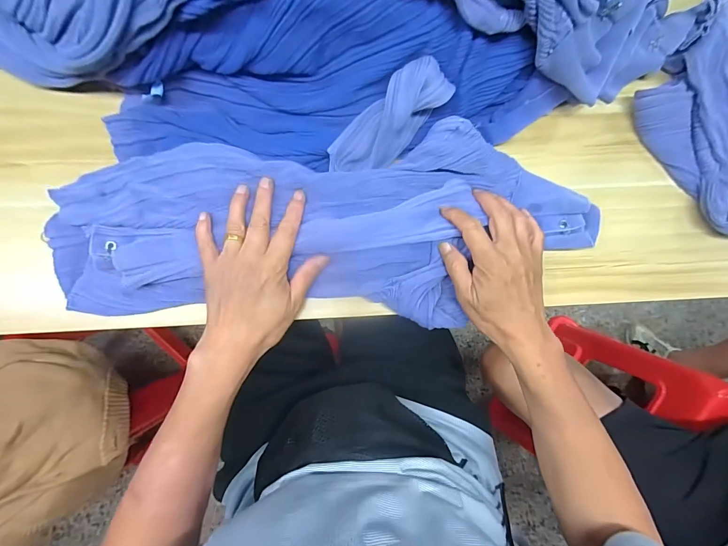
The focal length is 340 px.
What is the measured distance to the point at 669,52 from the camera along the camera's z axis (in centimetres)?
38.7

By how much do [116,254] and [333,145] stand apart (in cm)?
25.5

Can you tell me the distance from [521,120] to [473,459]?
1.430 ft

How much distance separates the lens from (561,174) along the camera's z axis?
417 mm

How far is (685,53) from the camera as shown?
0.385m

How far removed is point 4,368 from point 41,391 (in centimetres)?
6.9

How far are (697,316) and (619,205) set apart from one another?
1144 mm

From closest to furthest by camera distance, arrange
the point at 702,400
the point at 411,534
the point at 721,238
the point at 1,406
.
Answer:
the point at 411,534 → the point at 721,238 → the point at 1,406 → the point at 702,400

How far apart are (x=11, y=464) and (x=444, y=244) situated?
0.781m

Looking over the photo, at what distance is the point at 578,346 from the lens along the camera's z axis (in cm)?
97.1

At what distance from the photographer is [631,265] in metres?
0.411

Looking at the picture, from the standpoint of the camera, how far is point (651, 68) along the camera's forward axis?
1.305 feet

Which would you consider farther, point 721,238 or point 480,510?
point 721,238

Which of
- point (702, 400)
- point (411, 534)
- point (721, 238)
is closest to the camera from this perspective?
point (411, 534)

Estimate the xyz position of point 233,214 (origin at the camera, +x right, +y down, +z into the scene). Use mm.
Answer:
(-140, -63, 361)

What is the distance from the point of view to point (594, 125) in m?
0.411

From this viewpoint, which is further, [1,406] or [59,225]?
[1,406]

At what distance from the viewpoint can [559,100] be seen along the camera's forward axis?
0.395 metres

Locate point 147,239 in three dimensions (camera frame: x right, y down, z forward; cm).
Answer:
(-23.2, -3.6, 36.0)

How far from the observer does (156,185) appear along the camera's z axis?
1.180 ft

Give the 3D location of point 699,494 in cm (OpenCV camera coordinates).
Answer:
(50.5, 33.3, 50.8)

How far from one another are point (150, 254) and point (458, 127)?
0.354 meters
